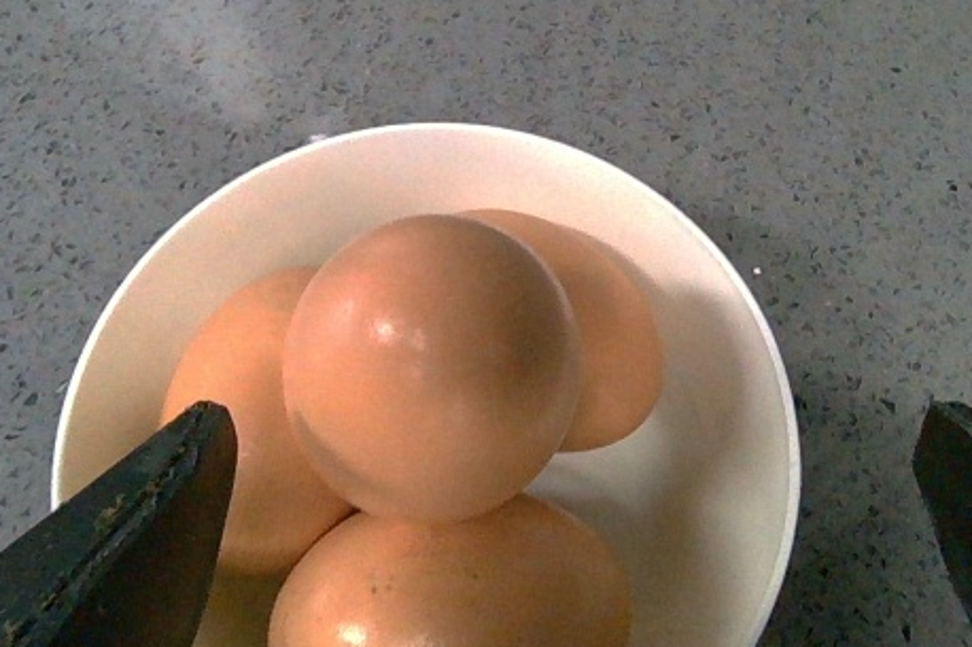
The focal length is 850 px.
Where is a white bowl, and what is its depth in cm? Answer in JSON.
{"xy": [692, 497], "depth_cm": 15.0}
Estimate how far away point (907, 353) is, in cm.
19.3
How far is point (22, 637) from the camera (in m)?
0.063
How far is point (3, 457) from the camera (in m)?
0.177
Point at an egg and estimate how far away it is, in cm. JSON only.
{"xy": [484, 624], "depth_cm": 11.9}
